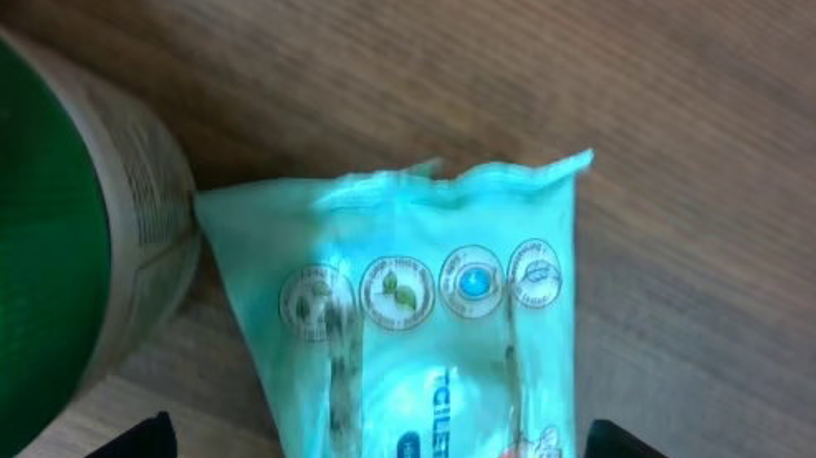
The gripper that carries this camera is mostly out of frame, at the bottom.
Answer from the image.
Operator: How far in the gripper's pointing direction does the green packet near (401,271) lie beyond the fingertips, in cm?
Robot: Along the tool axis, the green packet sits beyond the tool tip by 2.3 cm.
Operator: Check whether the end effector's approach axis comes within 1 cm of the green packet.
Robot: no
